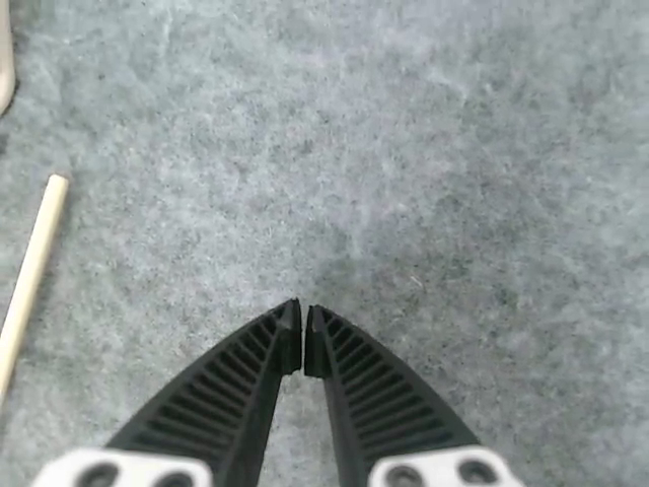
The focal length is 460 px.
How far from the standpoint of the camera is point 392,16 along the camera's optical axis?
0.159 metres

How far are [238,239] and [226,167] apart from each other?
2.6 centimetres

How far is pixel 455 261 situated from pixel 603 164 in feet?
0.182

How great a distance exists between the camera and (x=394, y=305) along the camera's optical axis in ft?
0.470

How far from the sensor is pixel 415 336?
14.1 cm

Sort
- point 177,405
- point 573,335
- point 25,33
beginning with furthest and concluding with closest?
1. point 25,33
2. point 573,335
3. point 177,405

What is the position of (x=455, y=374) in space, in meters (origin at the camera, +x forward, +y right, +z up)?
(0.138, 0.037, -0.039)

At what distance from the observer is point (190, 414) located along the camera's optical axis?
8.7 centimetres

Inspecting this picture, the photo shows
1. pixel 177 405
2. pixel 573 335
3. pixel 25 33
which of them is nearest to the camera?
pixel 177 405

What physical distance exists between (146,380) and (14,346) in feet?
0.149

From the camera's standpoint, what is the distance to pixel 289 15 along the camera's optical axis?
0.534 feet

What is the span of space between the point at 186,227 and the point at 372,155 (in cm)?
6.7

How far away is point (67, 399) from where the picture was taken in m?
0.148

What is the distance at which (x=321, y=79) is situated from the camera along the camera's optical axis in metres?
0.158

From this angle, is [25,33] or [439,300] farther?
[25,33]

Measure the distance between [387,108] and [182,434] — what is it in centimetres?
11.6

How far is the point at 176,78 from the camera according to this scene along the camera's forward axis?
0.535 ft

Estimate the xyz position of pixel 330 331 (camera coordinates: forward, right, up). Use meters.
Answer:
(0.119, -0.001, -0.023)

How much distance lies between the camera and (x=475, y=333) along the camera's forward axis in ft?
0.458

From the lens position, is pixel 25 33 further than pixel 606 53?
Yes

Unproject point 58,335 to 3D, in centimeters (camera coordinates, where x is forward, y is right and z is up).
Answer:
(15.2, -9.2, -3.0)

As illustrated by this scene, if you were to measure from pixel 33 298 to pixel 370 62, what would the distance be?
0.139 metres

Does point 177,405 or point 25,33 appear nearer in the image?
point 177,405
